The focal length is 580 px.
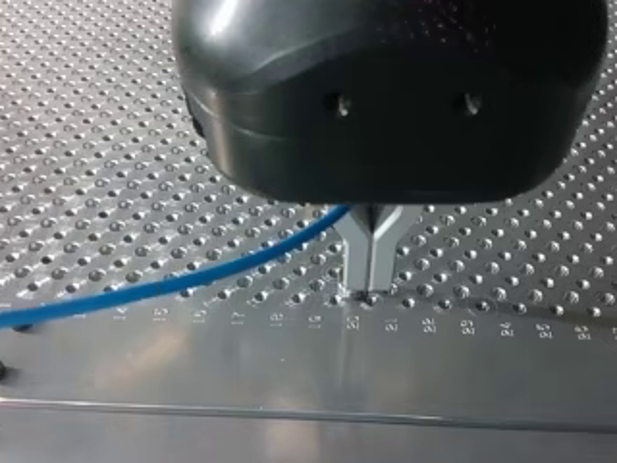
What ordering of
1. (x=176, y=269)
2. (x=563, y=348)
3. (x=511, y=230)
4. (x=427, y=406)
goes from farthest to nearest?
(x=511, y=230) > (x=176, y=269) > (x=563, y=348) > (x=427, y=406)

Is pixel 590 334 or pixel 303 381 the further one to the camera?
pixel 590 334

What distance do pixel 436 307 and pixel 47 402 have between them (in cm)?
19.5

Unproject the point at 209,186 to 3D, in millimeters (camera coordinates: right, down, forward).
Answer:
(-64, -29, 383)

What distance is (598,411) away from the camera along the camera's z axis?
0.876ft

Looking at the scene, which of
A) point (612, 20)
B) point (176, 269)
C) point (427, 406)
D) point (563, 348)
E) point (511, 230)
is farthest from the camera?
point (612, 20)

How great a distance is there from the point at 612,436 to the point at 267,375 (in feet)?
0.523

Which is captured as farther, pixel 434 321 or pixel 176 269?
pixel 176 269

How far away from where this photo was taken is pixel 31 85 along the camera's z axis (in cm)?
46.8

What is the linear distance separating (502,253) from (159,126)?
256 millimetres

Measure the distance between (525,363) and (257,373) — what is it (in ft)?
0.433

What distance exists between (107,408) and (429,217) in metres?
0.214

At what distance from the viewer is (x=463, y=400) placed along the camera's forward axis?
0.886ft

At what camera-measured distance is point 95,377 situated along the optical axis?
0.905 ft

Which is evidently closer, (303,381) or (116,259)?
(303,381)

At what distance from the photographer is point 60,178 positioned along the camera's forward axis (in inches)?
15.14

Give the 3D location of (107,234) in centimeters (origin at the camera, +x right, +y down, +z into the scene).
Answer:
(-11.8, 0.2, 34.7)

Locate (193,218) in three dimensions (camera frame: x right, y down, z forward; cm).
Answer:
(-7.0, -0.8, 35.9)

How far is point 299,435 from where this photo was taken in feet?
0.838

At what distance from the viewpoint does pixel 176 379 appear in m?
0.275

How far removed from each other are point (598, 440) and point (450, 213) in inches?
6.25

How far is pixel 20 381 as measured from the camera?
0.896 feet

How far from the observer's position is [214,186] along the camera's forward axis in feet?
1.257
